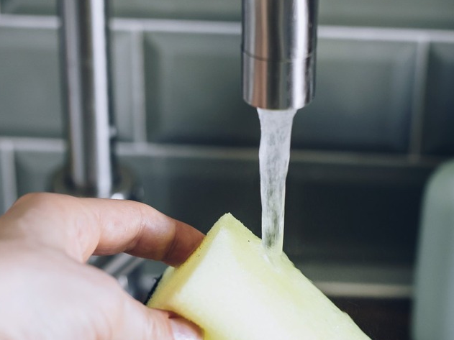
[request] Sanity check: how long is the green subway tile at (326, 123) really (millimeters)?
[reply] 130 mm
